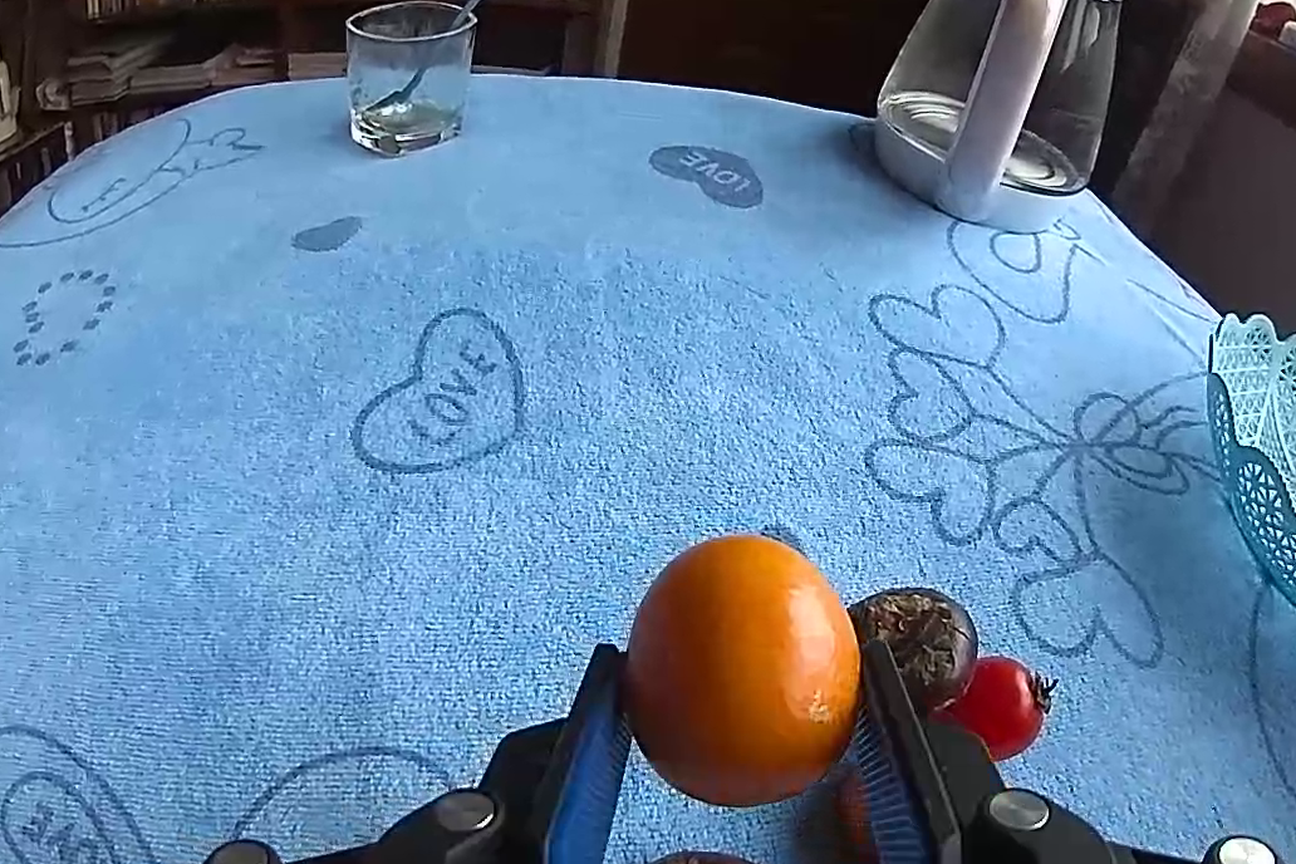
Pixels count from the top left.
Q1. If I tell a helper to swap the orange located at (745, 649) with the tomato located at (1002, 701), in which direction would they carry the orange located at (745, 649) across the image, right or left?
A1. right

Q2. If this image were rotated 180 degrees, on which side of the tomato located at (1002, 701) would the orange located at (745, 649) be, left or right?
A2. right

Q3. In a re-render with exponential distance fog, which would show stronger contrast, the tomato located at (1002, 701) or the orange located at (745, 649)?
A3. the orange

Q4. Does the orange located at (745, 649) miss out on being the more distant of it and the tomato located at (1002, 701) from the lens?
A4. yes

